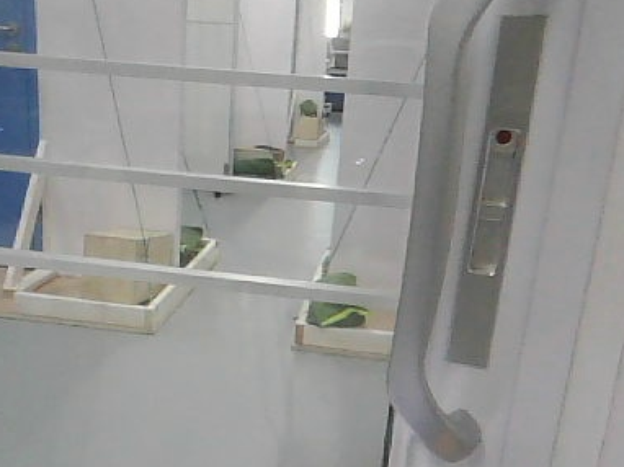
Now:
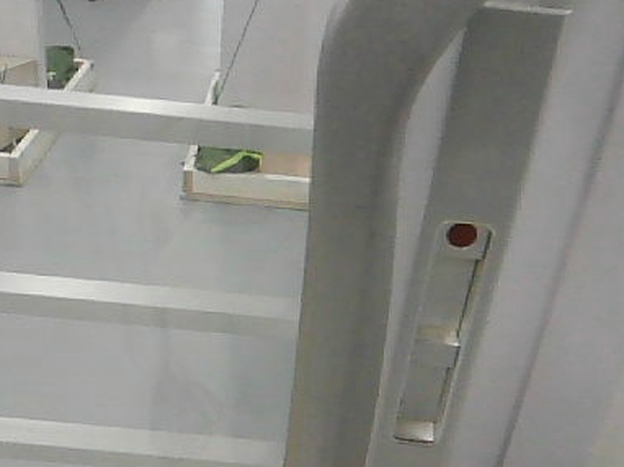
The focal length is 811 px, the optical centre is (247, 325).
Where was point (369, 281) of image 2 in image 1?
[452, 129]
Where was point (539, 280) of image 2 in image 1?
[549, 167]
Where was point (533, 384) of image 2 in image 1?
[554, 244]
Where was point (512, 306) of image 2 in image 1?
[535, 182]
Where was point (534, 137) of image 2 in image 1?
[538, 79]
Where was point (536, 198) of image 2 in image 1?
[542, 115]
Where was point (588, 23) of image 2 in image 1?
[559, 19]
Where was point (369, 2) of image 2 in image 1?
out of view
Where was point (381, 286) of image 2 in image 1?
[458, 133]
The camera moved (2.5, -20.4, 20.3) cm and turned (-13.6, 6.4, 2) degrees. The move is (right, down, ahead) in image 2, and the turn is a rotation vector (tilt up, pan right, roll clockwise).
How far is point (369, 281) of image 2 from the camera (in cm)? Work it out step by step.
In image 1: (452, 129)
Lens distortion: small
With the camera's turn undone = (452, 129) rotated by (13.6, -6.4, -2) degrees = (361, -91)
Shift in y = -91 − 281 = -372 px
Pixels from centre = -91 − 325 = -416 px
Depth = (focal length × move down − pixels from centre × move ahead) / shift = (811 × (-20.4) − (-416) × 20.3) / (-372) = (-16544.4 − (-8444.8)) / (-372) = -8099.6 / (-372) = 21.8 cm
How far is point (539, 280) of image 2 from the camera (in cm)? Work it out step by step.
In image 1: (549, 167)
Lens distortion: small
With the camera's turn undone = (549, 167) rotated by (13.6, -6.4, -2) degrees = (459, -47)
Shift in y = -47 − 280 = -327 px
Pixels from centre = -47 − 325 = -372 px
Depth = (focal length × move down − pixels from centre × move ahead) / shift = (811 × (-20.4) − (-372) × 20.3) / (-327) = (-16544.4 − (-7551.6)) / (-327) = -8992.8 / (-327) = 27.5 cm
